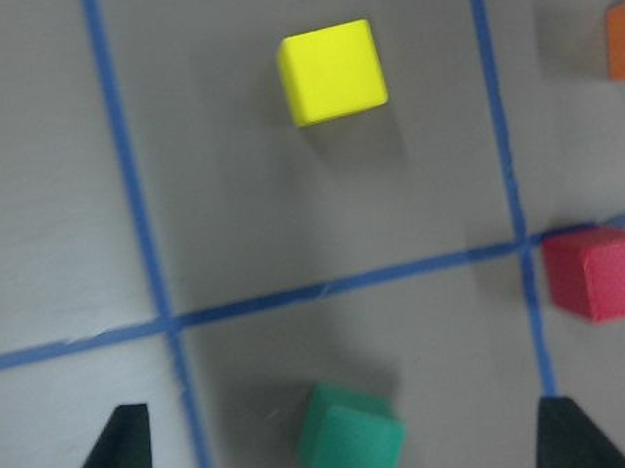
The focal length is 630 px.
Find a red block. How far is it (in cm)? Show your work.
Pixel: (603, 270)
Edge pixels: (594, 229), (612, 318)
Apparent size = sqrt((612 - 594)**2 + (318 - 229)**2) = 91 px
Actual size ~ 5.8 cm
Depth = focal length * actual size / apparent size = 630 * 5.8 / 91 = 40.2 cm
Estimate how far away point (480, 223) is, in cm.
42.3
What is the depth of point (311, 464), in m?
0.367
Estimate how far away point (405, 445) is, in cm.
42.3
